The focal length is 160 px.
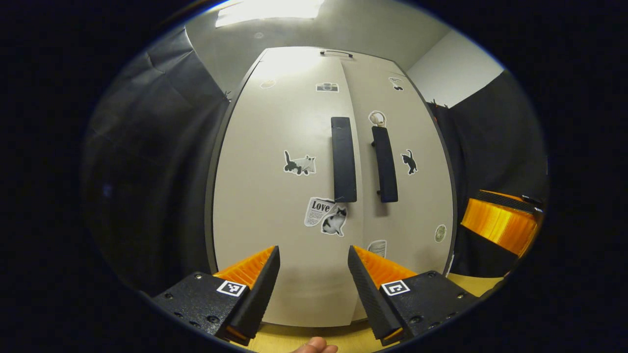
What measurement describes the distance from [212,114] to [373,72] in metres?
0.911

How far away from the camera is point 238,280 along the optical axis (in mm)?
72

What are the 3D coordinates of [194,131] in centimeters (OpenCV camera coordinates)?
(-61.5, -27.1, 59.6)

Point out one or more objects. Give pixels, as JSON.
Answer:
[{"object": "shoe cabinet", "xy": [274, 206]}, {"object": "wooden tabletop", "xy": [343, 338]}]

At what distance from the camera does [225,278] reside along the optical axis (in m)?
0.071

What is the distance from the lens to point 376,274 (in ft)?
0.274

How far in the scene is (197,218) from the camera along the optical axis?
62.6 centimetres

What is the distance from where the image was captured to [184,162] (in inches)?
21.52

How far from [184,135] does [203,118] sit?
8.46 inches

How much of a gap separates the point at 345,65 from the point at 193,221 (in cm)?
100.4

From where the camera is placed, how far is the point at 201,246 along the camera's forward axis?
0.594 metres

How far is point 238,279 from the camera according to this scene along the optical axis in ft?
0.242

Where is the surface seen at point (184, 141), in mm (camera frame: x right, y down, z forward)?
(-609, -193, 529)

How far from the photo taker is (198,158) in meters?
0.666
